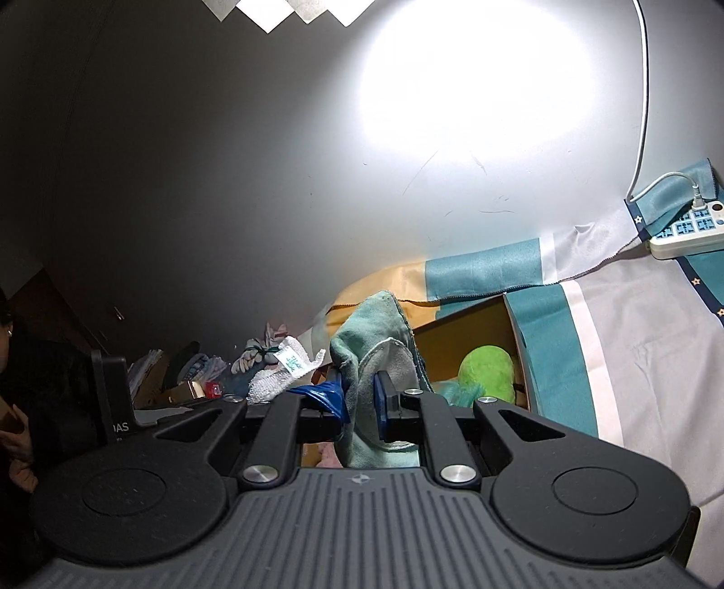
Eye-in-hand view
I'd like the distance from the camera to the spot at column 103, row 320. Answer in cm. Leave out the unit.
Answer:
162.9
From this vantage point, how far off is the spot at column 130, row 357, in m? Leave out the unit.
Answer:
1.726
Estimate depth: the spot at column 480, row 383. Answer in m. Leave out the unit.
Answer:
0.374
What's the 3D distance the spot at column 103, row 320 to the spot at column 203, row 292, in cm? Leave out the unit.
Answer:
124.0
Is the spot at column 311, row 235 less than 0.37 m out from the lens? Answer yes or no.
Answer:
No.
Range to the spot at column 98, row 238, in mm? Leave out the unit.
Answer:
1151
